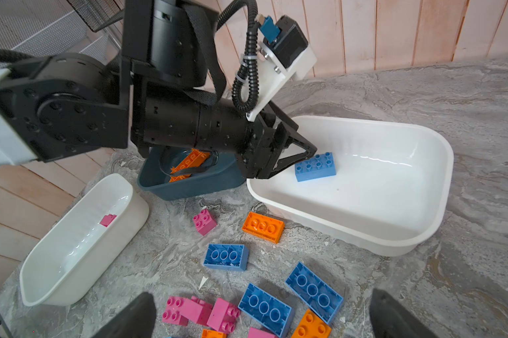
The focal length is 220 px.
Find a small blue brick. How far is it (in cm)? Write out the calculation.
Location: (318, 295)
Edge pixels: (306, 303), (323, 282)
Size in the image = sqrt((323 - 306)^2 + (303 - 282)^2) = 27 px
Actual size ≈ 3.2 cm
Depth = focal length * actual size / size in the image = 220 * 3.2 / 27 = 26.1 cm
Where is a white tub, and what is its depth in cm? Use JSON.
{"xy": [50, 269], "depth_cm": 46.3}
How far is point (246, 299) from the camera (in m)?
0.291
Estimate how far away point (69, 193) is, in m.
0.702
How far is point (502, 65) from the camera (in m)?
0.366
